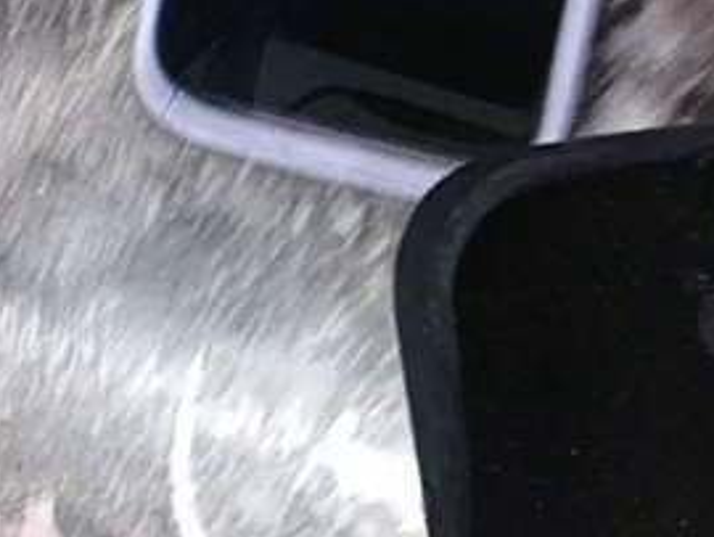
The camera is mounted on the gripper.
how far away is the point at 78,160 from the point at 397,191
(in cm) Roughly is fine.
7 cm

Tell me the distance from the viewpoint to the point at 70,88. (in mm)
172 mm

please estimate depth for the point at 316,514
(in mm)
173 mm

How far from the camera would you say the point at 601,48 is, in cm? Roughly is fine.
14 cm

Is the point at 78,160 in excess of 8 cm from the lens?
yep

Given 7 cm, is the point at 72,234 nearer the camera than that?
nope

